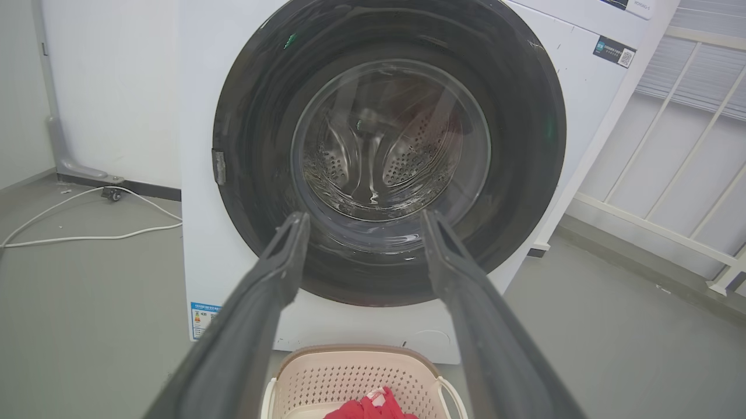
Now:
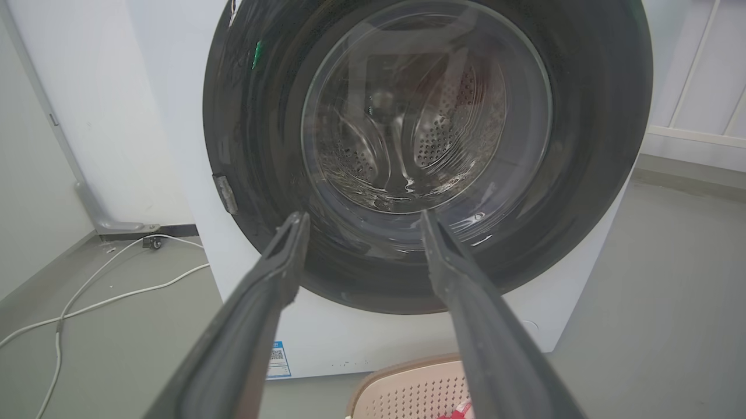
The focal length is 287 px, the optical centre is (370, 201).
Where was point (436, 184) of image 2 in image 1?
[395, 201]
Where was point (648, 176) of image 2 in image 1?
[578, 239]
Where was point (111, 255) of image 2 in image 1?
[66, 196]
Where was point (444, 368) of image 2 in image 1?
[365, 356]
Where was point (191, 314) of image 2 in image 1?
[139, 270]
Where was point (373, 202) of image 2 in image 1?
[337, 205]
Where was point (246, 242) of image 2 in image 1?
[223, 212]
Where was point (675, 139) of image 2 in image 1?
[608, 213]
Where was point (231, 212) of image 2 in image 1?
[218, 182]
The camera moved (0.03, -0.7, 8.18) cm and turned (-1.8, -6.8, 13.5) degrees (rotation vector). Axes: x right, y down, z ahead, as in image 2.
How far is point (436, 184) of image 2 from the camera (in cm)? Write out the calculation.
In image 1: (395, 201)
Lens distortion: small
Without the rotation = (395, 201) rotated by (1.8, 6.8, -13.5) degrees = (428, 182)
Disparity in x = 428 - 436 = -8 px, too small to triangulate
Estimated depth ≈ 42.9 cm
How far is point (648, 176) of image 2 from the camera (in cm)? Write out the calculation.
In image 1: (578, 239)
Lens distortion: too large to triangulate
Estimated depth ≈ 131.3 cm
